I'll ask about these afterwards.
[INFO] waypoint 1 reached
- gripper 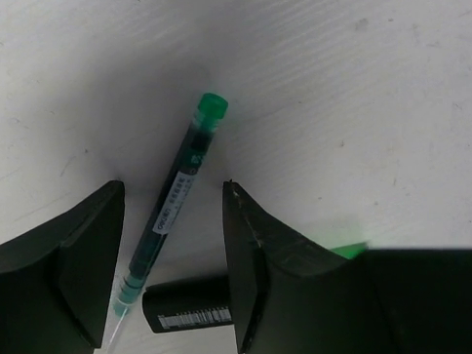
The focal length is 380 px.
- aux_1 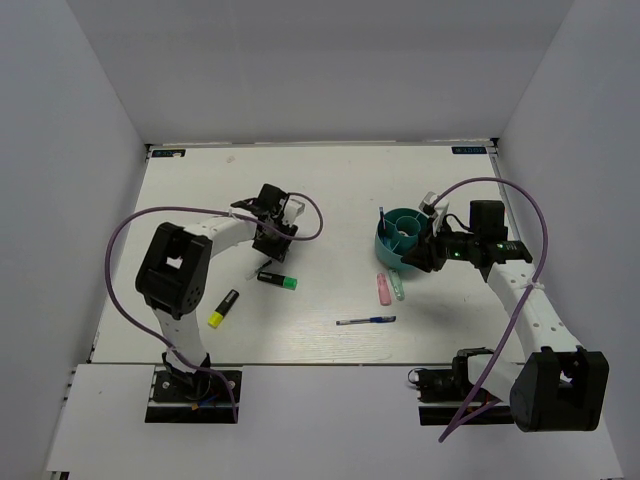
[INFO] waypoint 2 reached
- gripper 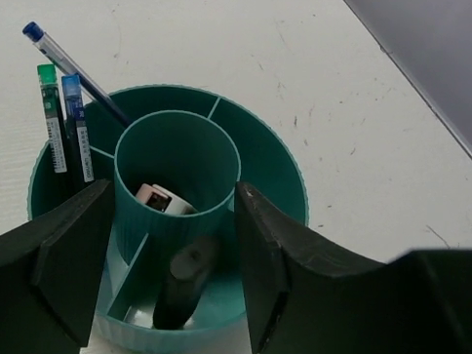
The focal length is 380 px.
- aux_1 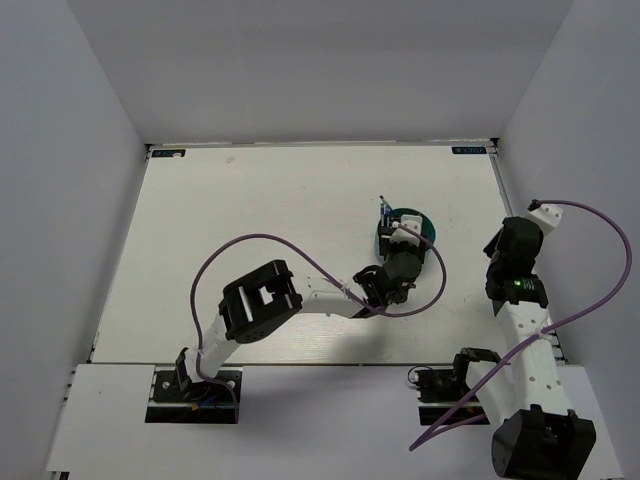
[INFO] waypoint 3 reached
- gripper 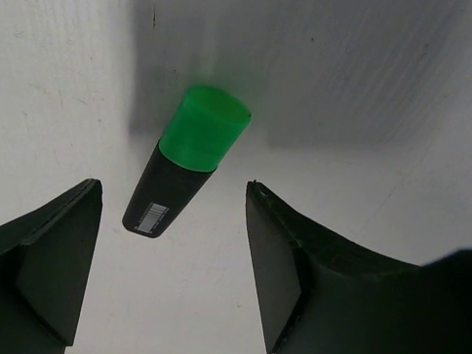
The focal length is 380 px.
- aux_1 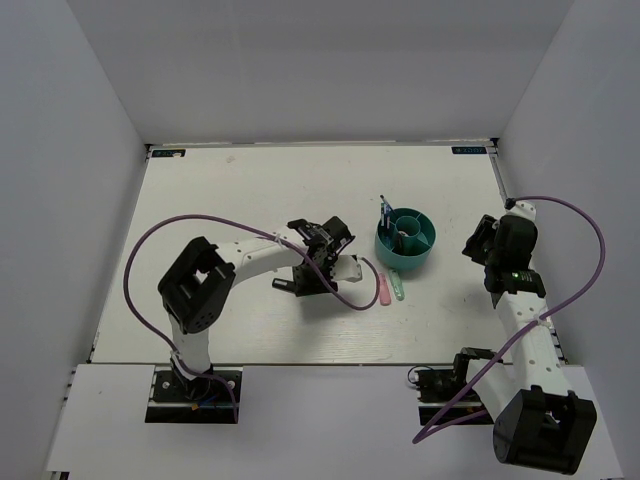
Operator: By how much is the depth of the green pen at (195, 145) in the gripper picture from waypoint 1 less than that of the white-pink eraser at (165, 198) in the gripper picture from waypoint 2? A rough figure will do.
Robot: 7 cm.
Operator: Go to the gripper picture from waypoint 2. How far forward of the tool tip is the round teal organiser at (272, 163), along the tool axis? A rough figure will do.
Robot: 6 cm.
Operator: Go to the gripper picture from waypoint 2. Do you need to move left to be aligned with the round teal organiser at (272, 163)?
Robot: No.
